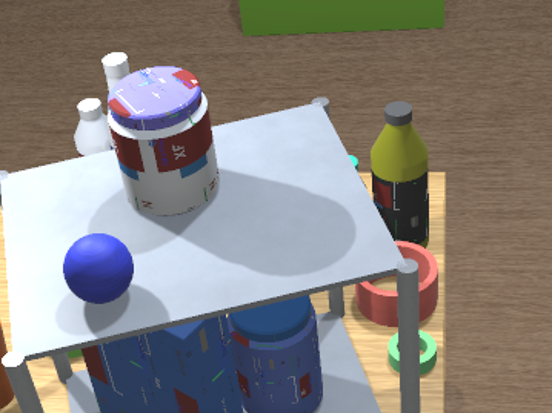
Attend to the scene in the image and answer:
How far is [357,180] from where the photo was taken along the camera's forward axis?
940 mm

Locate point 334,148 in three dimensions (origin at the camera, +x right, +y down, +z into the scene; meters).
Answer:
(0.053, -0.054, 0.981)

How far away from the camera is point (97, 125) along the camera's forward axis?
135.5cm

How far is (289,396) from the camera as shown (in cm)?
106.4

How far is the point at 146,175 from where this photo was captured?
894mm

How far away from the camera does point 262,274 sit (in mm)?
857

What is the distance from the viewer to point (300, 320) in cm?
102.0

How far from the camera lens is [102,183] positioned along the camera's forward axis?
975mm

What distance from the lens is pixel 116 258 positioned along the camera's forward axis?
0.817m

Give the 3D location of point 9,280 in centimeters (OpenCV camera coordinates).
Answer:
(-22.6, 6.2, 88.0)
